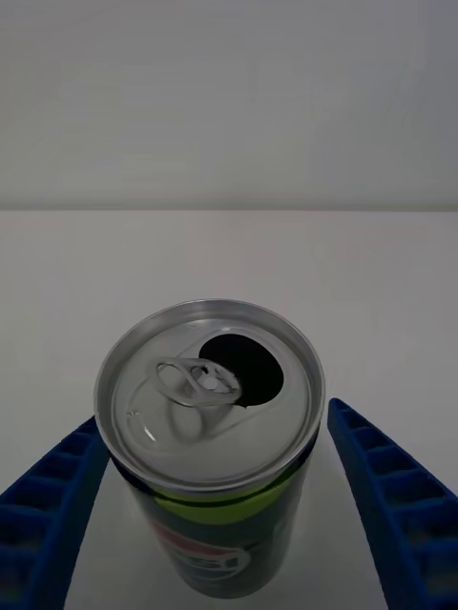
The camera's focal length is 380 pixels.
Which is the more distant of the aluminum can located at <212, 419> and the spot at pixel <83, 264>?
It would be the spot at pixel <83, 264>.

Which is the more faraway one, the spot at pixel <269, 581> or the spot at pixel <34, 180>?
Farther: the spot at pixel <34, 180>

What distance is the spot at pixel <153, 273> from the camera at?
289 millimeters.

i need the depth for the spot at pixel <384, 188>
About 328 millimeters.

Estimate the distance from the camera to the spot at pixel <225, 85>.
Around 288 millimeters.

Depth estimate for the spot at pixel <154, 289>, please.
About 273 millimeters from the camera.

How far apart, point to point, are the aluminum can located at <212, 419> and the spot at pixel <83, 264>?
257 millimeters or so.

